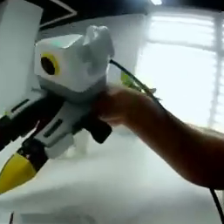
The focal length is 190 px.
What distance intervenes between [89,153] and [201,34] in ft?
8.87

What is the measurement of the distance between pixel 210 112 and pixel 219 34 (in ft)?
3.98

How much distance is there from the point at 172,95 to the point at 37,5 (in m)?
2.73

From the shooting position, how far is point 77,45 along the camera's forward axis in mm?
174

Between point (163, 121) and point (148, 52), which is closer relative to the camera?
point (163, 121)

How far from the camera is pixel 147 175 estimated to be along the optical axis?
0.41 metres

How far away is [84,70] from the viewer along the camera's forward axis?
0.604 ft

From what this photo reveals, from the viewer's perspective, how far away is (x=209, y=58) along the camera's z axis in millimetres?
2322

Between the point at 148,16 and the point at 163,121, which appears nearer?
the point at 163,121

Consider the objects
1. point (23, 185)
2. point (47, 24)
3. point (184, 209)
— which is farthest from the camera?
point (47, 24)

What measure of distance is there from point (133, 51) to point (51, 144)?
114.78 inches

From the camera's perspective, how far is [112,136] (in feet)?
2.85

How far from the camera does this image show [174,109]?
2.51 metres

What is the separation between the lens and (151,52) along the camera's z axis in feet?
8.99

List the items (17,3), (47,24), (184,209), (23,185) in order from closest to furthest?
(23,185), (184,209), (17,3), (47,24)

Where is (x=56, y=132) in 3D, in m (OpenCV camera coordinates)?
(-0.055, 0.020, 0.177)

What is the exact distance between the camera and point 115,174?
1.199 feet

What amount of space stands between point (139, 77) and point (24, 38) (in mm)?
1982

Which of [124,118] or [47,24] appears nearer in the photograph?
[124,118]

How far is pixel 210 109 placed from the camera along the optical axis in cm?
226.5

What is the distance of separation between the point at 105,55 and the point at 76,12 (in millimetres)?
3651

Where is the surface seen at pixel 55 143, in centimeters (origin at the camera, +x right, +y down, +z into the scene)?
(-5.4, 2.9, 17.0)

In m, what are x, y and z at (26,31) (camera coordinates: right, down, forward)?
(-1.364, -1.444, 2.716)
